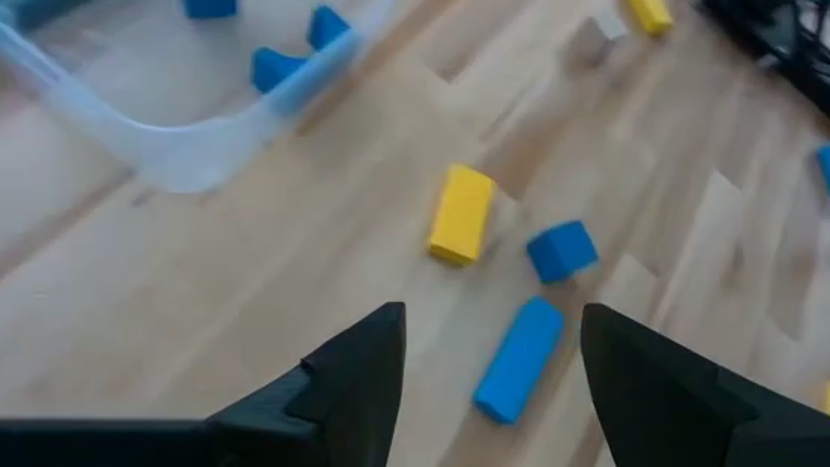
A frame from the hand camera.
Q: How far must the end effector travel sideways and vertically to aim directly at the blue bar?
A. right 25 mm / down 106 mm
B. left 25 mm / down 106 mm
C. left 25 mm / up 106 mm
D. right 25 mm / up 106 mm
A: A
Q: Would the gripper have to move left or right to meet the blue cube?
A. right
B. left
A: A
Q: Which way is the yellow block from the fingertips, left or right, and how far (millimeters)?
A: Left 9 mm.
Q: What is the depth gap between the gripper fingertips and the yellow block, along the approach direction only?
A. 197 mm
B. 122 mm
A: A
